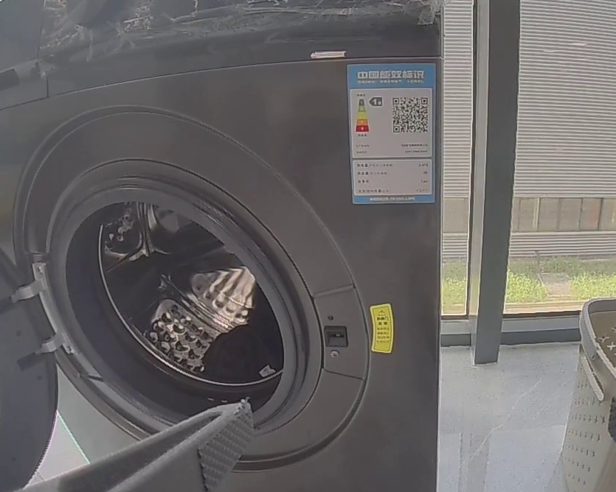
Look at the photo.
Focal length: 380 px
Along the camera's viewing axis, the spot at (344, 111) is 284 mm out.
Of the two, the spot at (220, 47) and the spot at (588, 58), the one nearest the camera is the spot at (220, 47).
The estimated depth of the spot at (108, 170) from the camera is 378 mm.
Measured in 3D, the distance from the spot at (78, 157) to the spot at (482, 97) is 723 mm.
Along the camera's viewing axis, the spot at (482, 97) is 715 mm out.
